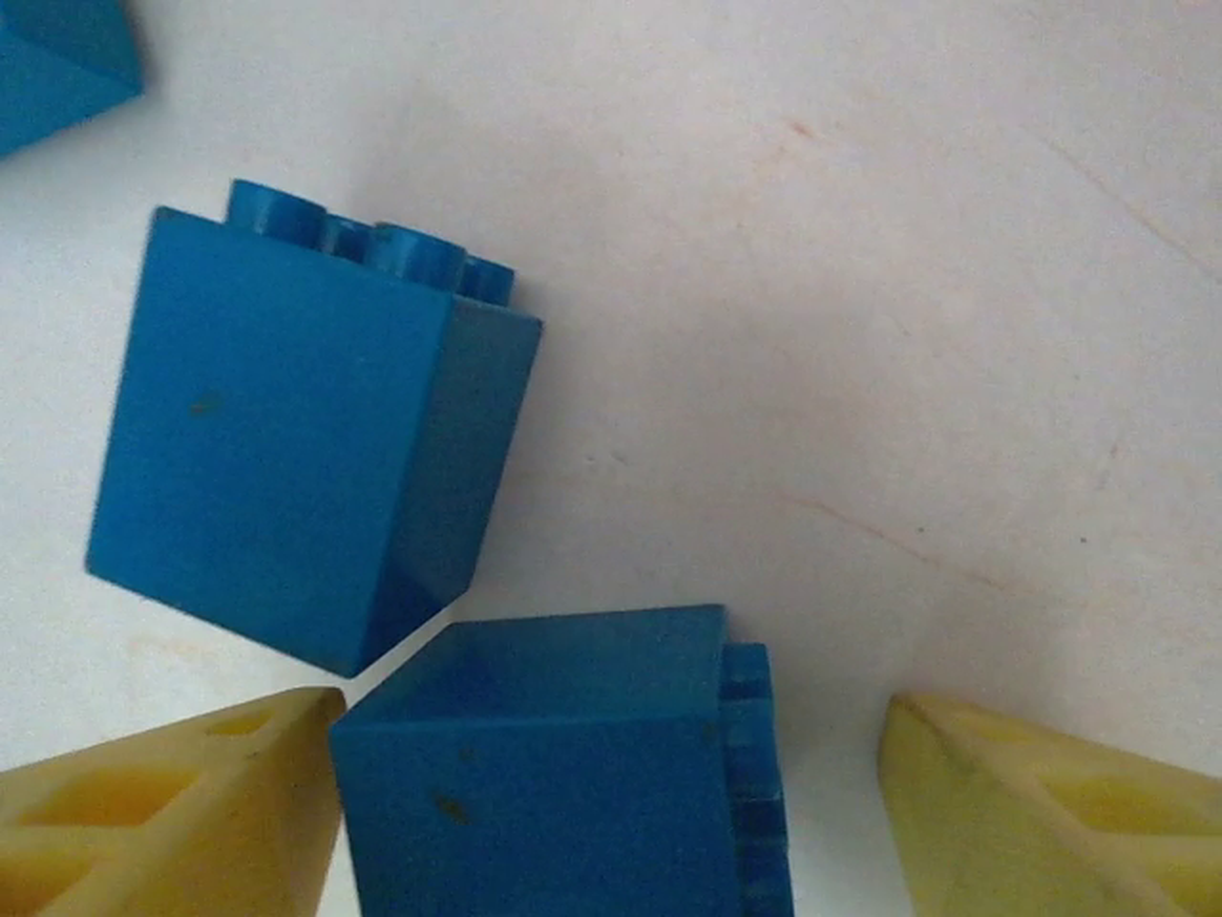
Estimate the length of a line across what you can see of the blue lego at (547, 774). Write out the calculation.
Physical span ≈ 4.3 cm
Edges: (339, 790), (775, 758)
Apparent span = √((775 - 339)² + (790 - 758)²) = 437 px
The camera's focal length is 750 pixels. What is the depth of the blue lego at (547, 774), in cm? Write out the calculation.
Distance from the camera = focal length × physical span / apparent span = 750 × 4.3 / 437 = 7.4 cm
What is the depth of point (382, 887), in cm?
7.3
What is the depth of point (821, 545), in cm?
9.4
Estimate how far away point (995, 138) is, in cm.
8.5
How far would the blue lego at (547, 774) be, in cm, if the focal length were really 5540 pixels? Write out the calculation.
Distance from the camera = focal length × physical span / apparent span = 5540 × 4.3 / 437 = 54.5 cm
